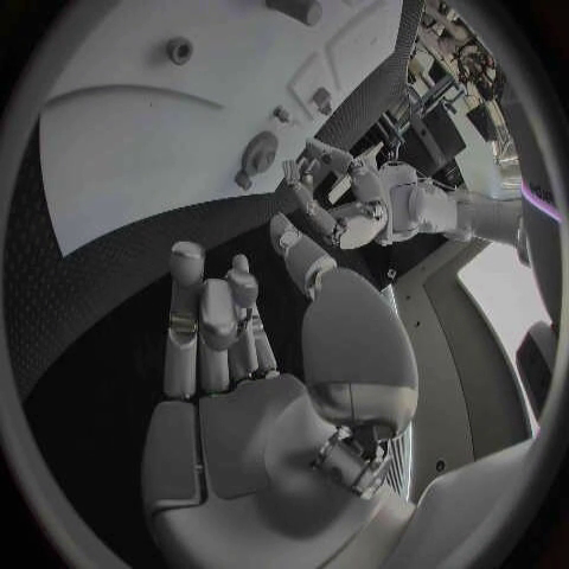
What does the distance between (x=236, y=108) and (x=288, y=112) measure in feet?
0.310

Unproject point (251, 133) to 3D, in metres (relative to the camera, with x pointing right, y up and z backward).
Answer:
(-0.035, 0.150, -0.162)

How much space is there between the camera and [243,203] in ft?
1.015

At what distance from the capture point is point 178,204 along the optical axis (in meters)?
0.158

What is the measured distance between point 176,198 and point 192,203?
0.030 m

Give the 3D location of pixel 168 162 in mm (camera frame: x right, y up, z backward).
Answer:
(-102, 89, -108)

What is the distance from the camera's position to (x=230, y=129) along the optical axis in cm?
13.6

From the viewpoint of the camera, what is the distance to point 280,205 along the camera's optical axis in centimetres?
51.8

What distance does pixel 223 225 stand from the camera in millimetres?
313

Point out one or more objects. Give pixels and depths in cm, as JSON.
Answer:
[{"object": "gear", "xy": [259, 155], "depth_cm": 18.7}]

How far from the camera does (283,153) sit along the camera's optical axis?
258mm

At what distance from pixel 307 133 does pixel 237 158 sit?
0.163 m

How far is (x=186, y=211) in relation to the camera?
0.613 feet

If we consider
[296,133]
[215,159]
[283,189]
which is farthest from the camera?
[283,189]

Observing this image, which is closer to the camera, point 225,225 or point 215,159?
point 215,159

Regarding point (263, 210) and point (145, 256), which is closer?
point (145, 256)

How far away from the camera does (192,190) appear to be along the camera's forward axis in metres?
0.161
